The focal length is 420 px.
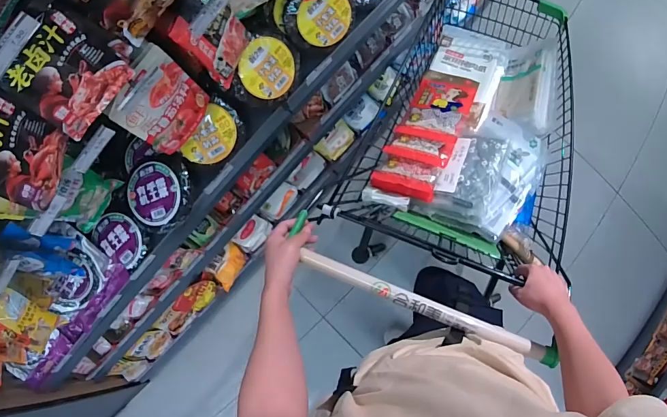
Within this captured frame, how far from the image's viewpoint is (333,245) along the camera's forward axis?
1.586 m

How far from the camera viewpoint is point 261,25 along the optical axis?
1.016m

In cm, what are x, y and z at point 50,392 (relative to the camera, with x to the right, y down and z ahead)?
(-93.6, 64.9, 108.8)

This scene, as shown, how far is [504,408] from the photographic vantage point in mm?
324

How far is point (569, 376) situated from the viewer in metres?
0.473

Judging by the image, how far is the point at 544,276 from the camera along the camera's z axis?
65.2 centimetres

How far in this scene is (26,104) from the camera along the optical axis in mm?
537

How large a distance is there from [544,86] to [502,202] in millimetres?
329

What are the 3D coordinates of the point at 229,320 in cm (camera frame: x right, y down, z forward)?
(-39.2, 43.6, 154.6)

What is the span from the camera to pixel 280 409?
1.580ft

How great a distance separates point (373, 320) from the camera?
5.123 ft

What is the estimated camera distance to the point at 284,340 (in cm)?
57.9

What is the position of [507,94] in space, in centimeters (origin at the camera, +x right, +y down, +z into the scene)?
(49.5, -30.7, 106.2)
